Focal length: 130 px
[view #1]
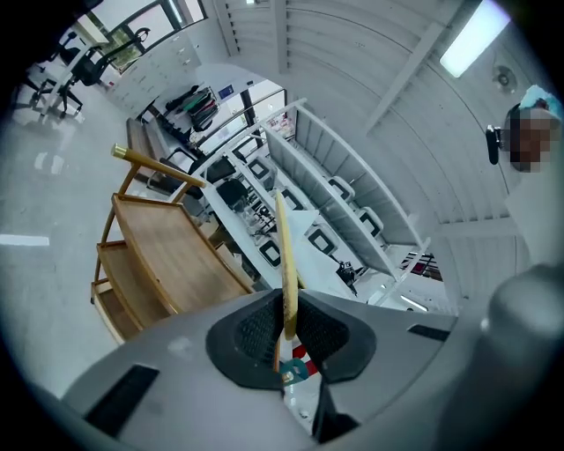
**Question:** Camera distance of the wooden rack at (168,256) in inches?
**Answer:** 11 in

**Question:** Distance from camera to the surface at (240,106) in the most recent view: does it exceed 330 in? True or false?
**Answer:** false

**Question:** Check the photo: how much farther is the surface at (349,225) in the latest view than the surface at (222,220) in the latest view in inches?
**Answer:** 6 in

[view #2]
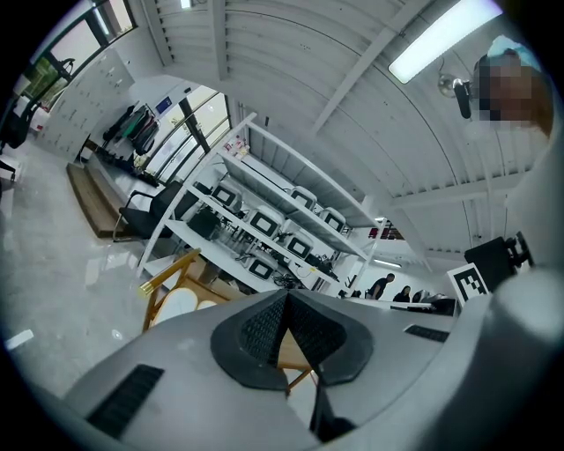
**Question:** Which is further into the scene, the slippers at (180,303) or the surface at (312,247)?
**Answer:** the surface at (312,247)

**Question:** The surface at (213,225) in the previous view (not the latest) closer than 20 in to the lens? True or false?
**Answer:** false

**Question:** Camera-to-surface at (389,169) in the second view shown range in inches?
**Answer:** 67 in

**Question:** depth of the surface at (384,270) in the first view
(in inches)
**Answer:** 44 in

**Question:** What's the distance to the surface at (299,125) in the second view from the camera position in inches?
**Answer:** 70 in

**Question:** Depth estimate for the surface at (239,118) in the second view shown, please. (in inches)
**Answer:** 202 in

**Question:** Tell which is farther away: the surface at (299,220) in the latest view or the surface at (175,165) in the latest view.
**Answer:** the surface at (175,165) in the latest view

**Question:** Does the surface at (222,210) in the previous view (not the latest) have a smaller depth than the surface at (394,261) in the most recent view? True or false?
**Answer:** true

